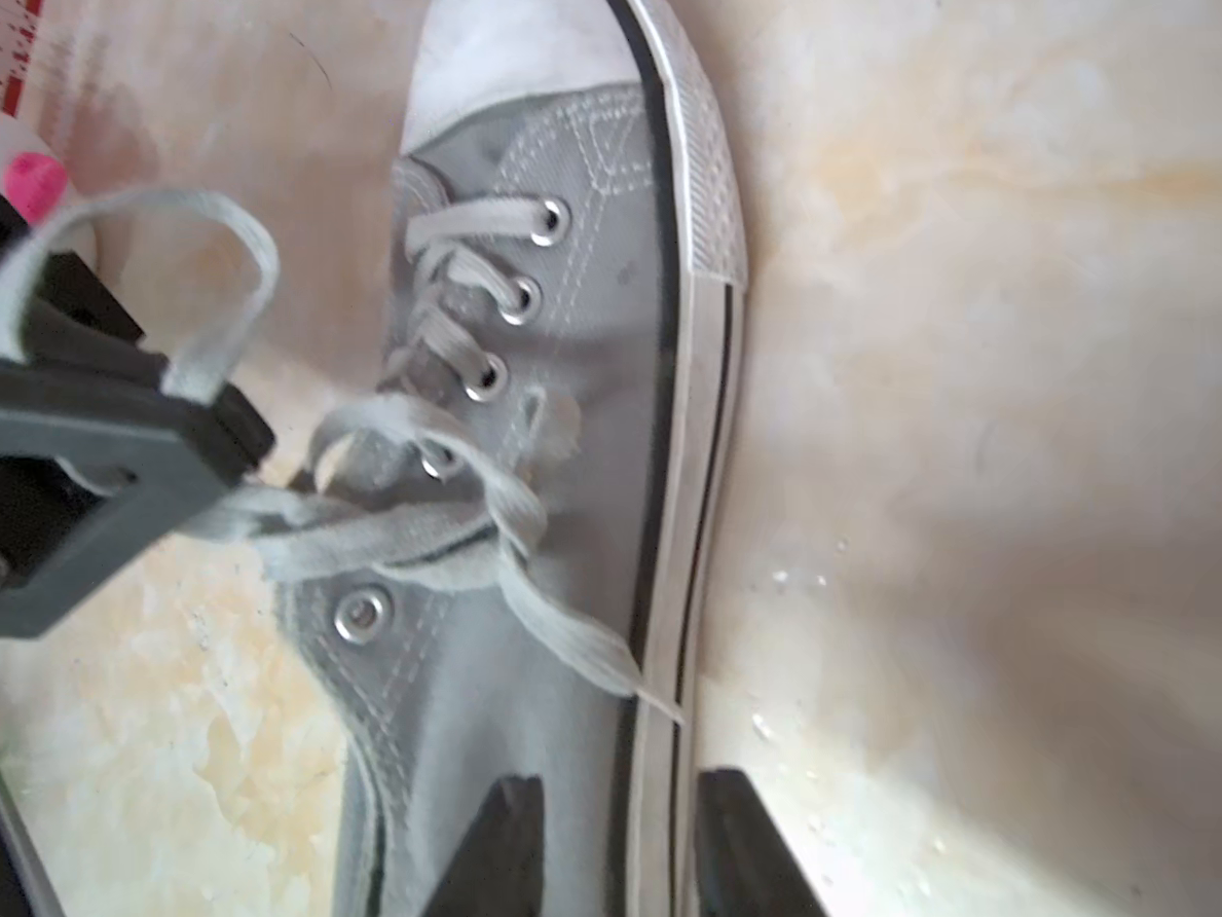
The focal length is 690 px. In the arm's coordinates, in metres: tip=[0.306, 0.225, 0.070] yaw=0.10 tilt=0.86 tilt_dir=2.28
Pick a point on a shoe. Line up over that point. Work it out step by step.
Shoe: at (490, 561)
Where the gripper would land: (773, 747)
Gap right in the picture ≈ -0.038 m
Gap up in the picture ≈ 0.035 m
Picture right, in the arm's axes = (cos(yaw), sin(yaw)) = (cos(0.10), sin(0.10)) = (0.995, 0.100)
Picture up, in the arm's axes = (-sin(yaw), cos(yaw)) = (-0.100, 0.995)
Move = gap right × picture right + gap up × picture up = -0.038 × (0.995, 0.100) + 0.035 × (-0.100, 0.995) = (-0.041, 0.031) m
Target = tip + move = (0.306, 0.225) + (-0.041, 0.031) = (0.265, 0.256) m
Length of the move = √((-0.041)² + 0.031²) = 0.051 m
Lined up already (within 0.02 m)? 0.051 ≥ 0.02, so no
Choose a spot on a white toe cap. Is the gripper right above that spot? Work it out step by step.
White toe cap: at (524, 35)
Where the gripper would land: (773, 747)
Gap right in the picture ≈ -0.033 m
Gap up in the picture ≈ 0.141 m
Picture right, in the arm's axes = (cos(yaw), sin(yaw)) = (cos(0.10), sin(0.10)) = (0.995, 0.100)
Picture up, in the arm's axes = (-sin(yaw), cos(yaw)) = (-0.100, 0.995)
Move = gap right × picture right + gap up × picture up = -0.033 × (0.995, 0.100) + 0.141 × (-0.100, 0.995) = (-0.047, 0.137) m
Target = tip + move = (0.306, 0.225) + (-0.047, 0.137) = (0.259, 0.362) m
Length of the move = √((-0.047)² + 0.137²) = 0.145 m
Lined up (within 0.02 m)? 0.145 ≥ 0.02, so no
